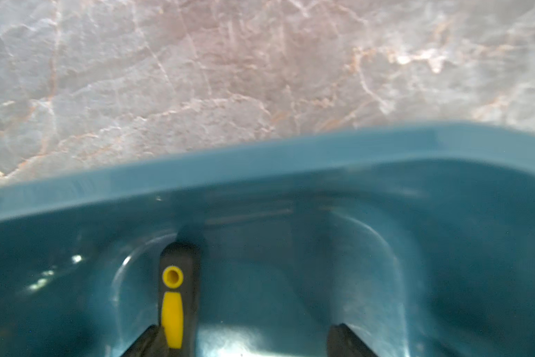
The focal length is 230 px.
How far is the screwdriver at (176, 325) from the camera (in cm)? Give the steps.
Physical size: about 1.4 cm
Endpoints: (160, 325), (196, 325)
Size in the image = 196 - 160 = 36 px
Distance = focal length * physical size / size in the image = 230 * 1.4 / 36 = 8.9 cm
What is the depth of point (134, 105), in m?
0.108
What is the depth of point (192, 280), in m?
0.093
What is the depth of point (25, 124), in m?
0.112
